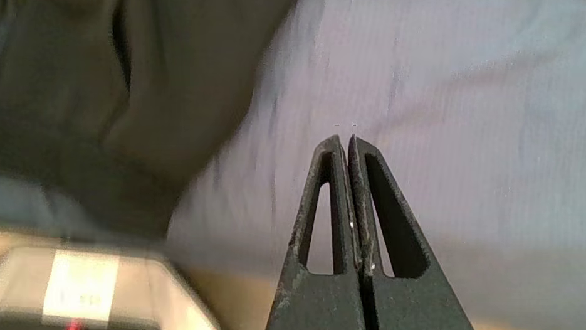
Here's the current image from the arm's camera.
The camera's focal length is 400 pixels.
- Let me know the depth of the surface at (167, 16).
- 33.9 centimetres, roughly.
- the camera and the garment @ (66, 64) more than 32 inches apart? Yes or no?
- No.
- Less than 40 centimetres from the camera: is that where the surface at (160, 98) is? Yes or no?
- Yes.
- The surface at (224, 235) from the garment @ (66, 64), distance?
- Roughly 19.7 centimetres.
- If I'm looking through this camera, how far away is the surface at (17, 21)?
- Maybe 34.5 centimetres.
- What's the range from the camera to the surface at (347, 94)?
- The surface at (347, 94) sits about 36.7 centimetres away.
